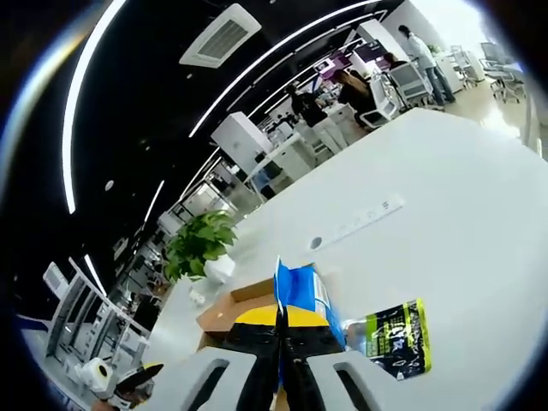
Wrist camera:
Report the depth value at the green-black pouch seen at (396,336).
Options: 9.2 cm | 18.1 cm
18.1 cm
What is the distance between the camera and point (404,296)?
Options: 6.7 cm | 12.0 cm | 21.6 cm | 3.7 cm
21.6 cm
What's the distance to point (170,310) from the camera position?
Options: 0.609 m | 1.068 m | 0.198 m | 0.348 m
1.068 m
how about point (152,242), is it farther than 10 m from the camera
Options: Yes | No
No
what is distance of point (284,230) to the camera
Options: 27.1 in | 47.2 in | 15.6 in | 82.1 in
27.1 in
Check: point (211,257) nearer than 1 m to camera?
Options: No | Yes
Yes
